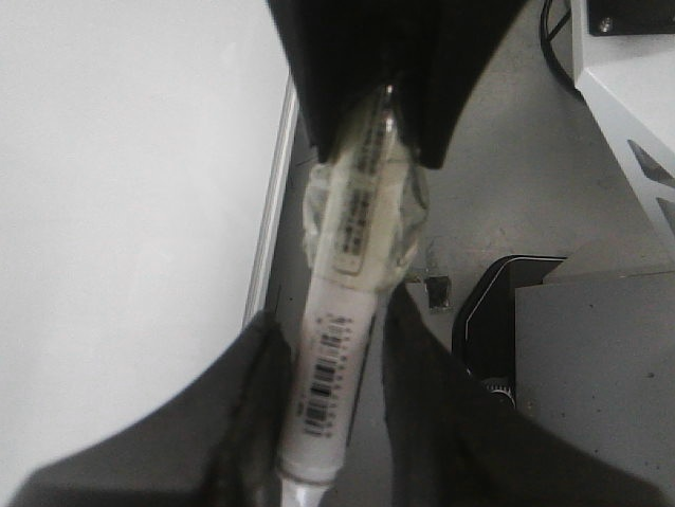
What's the depth to the point at (633, 388)? A rough figure will do. Tell me briefly.
Answer:
Looks like 535 millimetres.
What's the depth to the point at (192, 322)? A rough figure will do. Tell me briefly.
Answer:
Looks like 379 millimetres.
What's the depth to the point at (297, 82)? A rough figure will do. Tell me briefly.
Answer:
Looks like 105 millimetres.
